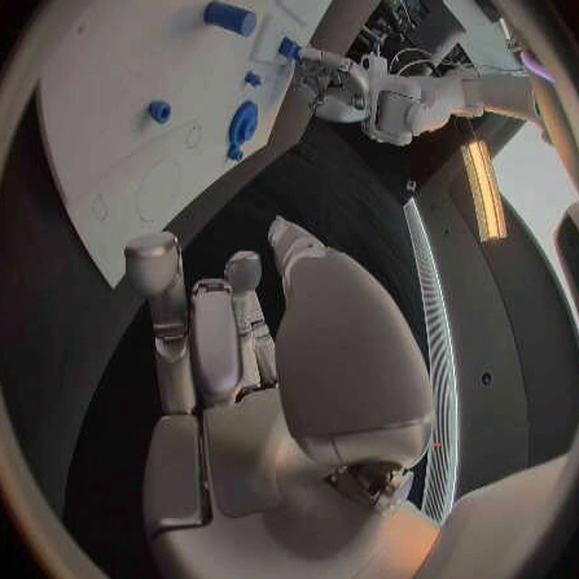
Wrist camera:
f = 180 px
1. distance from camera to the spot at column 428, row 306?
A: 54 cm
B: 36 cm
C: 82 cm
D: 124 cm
D
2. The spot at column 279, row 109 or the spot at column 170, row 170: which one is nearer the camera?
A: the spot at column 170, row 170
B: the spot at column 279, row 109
A
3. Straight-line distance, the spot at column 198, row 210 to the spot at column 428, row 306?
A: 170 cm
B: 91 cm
A
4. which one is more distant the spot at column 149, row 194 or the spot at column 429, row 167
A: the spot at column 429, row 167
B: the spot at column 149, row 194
A
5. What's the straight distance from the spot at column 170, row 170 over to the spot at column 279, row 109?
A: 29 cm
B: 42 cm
A
